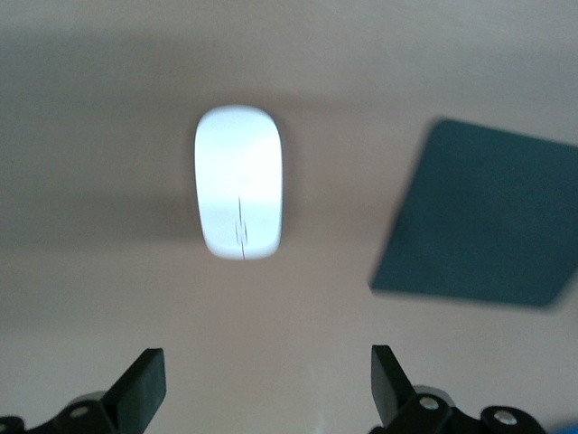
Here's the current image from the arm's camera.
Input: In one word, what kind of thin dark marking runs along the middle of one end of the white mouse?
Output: line
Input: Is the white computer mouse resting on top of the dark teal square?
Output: No, the mouse is on the pale surface beside the dark teal square.
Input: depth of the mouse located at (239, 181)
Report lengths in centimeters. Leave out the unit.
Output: 24.9
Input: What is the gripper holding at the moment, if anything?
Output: nothing
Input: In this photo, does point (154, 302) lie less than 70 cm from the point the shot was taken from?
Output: yes
